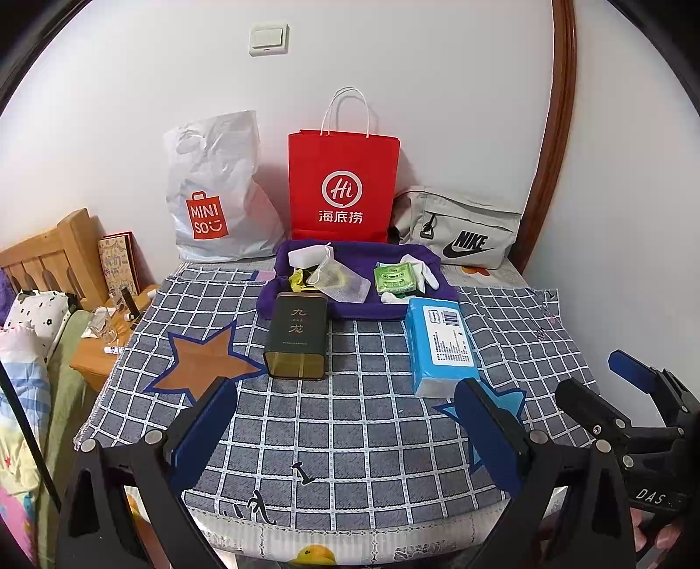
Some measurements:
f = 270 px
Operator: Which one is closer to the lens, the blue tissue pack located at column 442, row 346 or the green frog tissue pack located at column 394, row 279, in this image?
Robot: blue tissue pack
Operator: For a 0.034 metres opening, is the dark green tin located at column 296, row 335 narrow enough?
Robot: No.
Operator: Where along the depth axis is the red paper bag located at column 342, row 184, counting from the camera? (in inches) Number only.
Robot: 21
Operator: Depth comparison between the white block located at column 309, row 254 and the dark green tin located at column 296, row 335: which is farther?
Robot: white block
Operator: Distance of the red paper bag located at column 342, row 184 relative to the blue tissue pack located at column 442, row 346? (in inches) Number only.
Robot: 15
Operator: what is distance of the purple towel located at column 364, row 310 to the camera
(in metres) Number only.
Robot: 0.45
